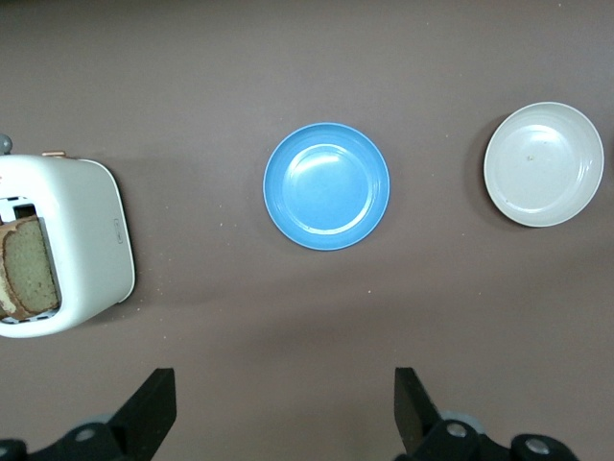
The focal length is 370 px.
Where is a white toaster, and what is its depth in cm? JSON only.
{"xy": [73, 197], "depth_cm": 46.5}
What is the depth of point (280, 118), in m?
0.592
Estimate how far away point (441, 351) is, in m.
0.649
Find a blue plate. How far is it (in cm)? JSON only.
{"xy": [327, 180], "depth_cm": 59.8}
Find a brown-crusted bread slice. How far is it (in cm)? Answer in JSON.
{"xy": [29, 293], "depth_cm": 40.6}
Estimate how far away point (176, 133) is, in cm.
58.7
